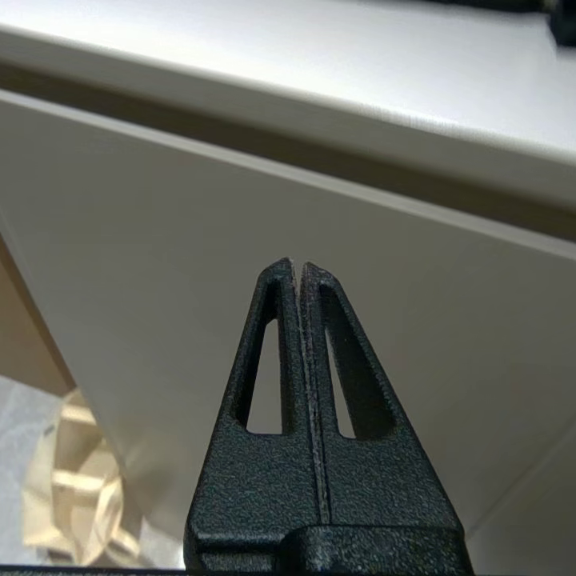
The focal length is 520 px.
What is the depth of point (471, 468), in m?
0.460
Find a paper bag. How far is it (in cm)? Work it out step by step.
Location: (78, 487)
Edge pixels: (21, 522), (121, 474)
Apparent span = √((121 − 21)² + (522 − 474)²) = 111 px
Physical span ≈ 19.4 cm
Distance from the camera = focal length × physical span / apparent span = 520 × 19.4 / 111 = 90.9 cm
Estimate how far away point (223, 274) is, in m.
0.432
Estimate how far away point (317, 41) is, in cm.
30.2
